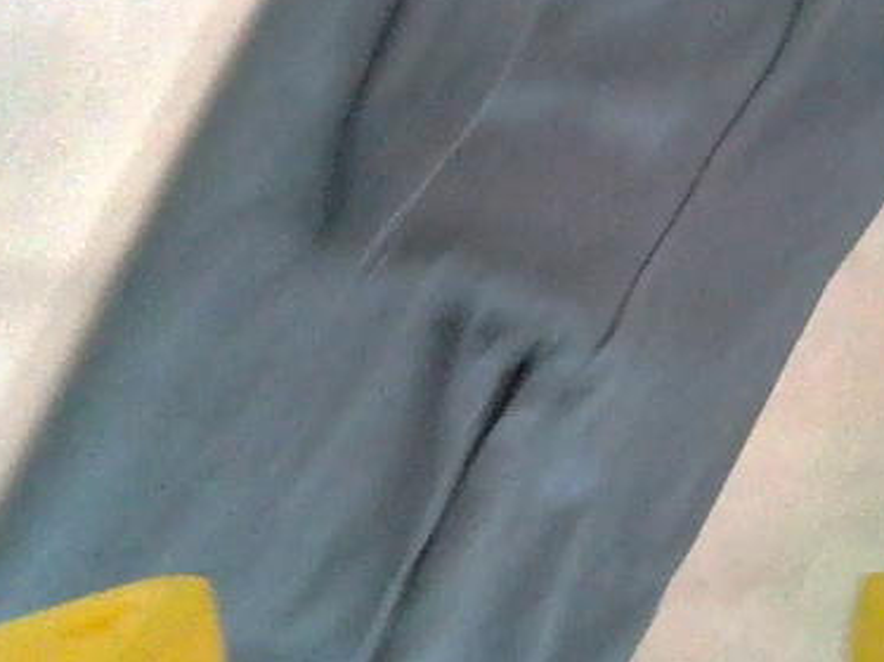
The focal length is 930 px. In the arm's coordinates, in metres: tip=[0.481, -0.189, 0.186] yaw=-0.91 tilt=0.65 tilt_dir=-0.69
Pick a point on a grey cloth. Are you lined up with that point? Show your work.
Grey cloth: at (594, 69)
Spot straight below the gripper: (116, 248)
Offset right in the image ≈ 0.140 m
Offset up in the image ≈ 0.032 m
Image right, in the arm's axes = (cos(yaw), sin(yaw)) = (cos(-0.91), sin(-0.91)) = (0.614, -0.790)
Image up, in the arm's axes = (-sin(yaw), cos(yaw)) = (0.790, 0.614)
Move = offset right * image right + offset up * image up = 0.140 * (0.614, -0.790) + 0.032 * (0.790, 0.614) = (0.111, -0.091) m
New position = tip + move = (0.481, -0.189) + (0.111, -0.091) = (0.592, -0.280) m
Length of the move = sqrt(0.111^2 + (-0.091)^2) = 0.144 m
Lined up (within 0.02 m)? 0.144 >= 0.02, so no
